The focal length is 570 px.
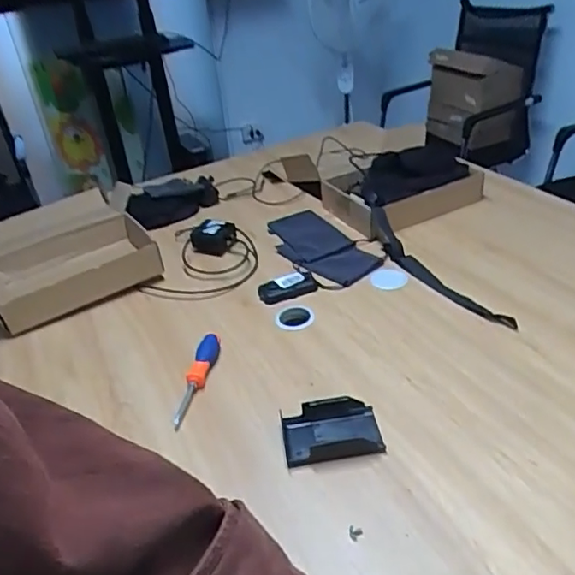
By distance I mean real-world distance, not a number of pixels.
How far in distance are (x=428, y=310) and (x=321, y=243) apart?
0.317 m

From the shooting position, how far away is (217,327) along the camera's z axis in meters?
1.019

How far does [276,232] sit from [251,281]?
19.4 cm

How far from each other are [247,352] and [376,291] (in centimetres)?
27.5

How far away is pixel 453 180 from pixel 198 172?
2.362ft

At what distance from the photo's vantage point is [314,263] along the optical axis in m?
1.175

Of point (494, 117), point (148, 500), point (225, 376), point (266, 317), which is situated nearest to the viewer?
point (148, 500)

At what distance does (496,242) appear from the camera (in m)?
1.252

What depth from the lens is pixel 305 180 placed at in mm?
1418

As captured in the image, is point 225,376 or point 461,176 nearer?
point 225,376

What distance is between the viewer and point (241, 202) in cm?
143.1

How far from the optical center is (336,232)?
1.265 m

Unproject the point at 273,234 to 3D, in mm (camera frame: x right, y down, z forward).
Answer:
(-32, -121, 1283)

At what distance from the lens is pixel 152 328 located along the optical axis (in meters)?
1.034

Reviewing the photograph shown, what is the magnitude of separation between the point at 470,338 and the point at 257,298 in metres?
0.393

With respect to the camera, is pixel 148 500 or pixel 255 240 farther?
pixel 255 240

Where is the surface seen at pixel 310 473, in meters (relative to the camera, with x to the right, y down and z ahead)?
(0.029, 0.240, 0.728)

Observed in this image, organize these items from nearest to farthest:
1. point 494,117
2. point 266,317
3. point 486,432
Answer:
point 486,432 < point 266,317 < point 494,117

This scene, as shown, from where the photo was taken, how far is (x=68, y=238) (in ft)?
4.336

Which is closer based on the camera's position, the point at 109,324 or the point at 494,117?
the point at 109,324

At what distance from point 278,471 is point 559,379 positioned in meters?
0.441

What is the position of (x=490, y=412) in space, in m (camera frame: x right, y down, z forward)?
(0.279, 0.172, 0.777)

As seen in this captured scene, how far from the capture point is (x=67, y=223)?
4.568 feet
